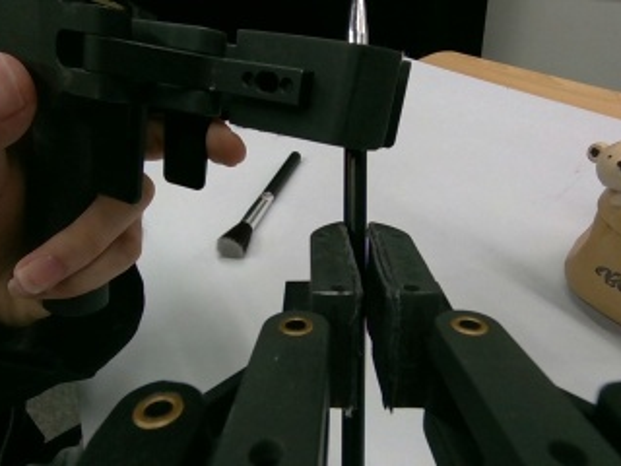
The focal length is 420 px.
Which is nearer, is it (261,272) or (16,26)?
(16,26)

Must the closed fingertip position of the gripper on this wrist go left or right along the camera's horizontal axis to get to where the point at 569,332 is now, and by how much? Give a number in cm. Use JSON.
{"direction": "right", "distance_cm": 13.6}

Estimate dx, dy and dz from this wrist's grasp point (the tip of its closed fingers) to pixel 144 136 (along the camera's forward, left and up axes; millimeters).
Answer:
(11, 59, 34)

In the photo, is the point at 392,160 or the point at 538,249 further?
the point at 392,160

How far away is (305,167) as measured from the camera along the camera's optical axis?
421mm

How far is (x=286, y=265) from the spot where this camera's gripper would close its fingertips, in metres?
0.211

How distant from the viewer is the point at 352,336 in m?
0.075

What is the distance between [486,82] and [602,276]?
34.8cm

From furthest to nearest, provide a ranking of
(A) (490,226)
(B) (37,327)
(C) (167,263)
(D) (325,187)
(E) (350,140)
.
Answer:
1. (D) (325,187)
2. (C) (167,263)
3. (A) (490,226)
4. (B) (37,327)
5. (E) (350,140)

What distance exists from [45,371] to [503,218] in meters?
0.299

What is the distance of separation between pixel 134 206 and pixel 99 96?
0.187 ft

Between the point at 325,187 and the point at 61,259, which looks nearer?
the point at 61,259

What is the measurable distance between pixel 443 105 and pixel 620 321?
31.4cm

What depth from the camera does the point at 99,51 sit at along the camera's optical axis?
0.097m

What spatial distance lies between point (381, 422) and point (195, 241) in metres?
0.217

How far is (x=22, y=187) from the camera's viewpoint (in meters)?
0.147

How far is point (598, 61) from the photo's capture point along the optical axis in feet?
4.255

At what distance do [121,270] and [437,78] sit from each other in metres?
0.483

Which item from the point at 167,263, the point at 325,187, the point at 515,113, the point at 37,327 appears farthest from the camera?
the point at 515,113

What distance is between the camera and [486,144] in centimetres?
39.6

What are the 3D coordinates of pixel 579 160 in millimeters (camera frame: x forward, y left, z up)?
(353, -229, 62)

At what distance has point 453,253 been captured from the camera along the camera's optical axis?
11.69 inches

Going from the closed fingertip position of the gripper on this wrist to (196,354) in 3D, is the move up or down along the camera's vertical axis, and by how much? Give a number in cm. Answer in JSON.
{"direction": "down", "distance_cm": 7.1}

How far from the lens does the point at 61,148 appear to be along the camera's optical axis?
13.4 centimetres

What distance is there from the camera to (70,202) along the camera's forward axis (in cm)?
14.5

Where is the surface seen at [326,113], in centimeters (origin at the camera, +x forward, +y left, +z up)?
(9.8, -0.4, 2.8)

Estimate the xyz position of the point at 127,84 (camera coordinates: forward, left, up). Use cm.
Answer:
(10.3, 4.5, 3.6)
